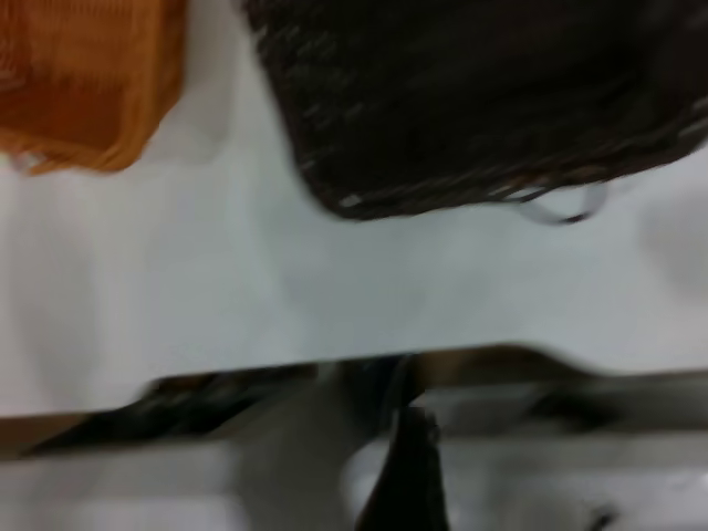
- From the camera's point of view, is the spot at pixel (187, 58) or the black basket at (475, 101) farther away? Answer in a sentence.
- Between the spot at pixel (187, 58) and the black basket at (475, 101), the one that lies farther from the camera is the spot at pixel (187, 58).
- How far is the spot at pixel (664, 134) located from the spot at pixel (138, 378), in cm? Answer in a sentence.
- The spot at pixel (664, 134) and the spot at pixel (138, 378) sit about 47.0 centimeters from each other.
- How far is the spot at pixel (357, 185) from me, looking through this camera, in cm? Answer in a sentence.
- In camera coordinates, the spot at pixel (357, 185) has a depth of 37.5 centimeters.
